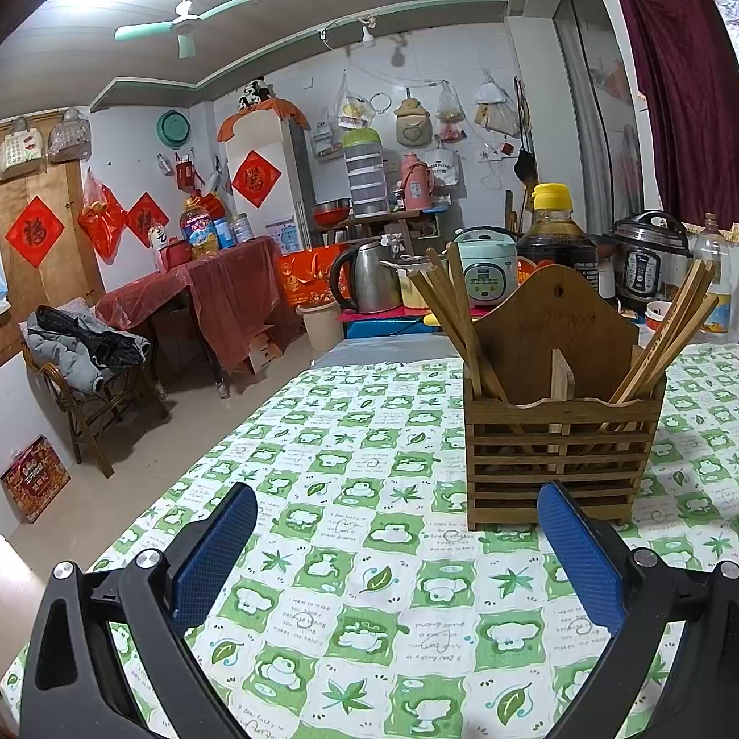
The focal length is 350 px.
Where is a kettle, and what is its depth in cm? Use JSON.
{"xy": [373, 283], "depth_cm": 102.6}
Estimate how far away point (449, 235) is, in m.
2.283
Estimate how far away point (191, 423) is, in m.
1.594
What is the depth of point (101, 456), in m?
1.247
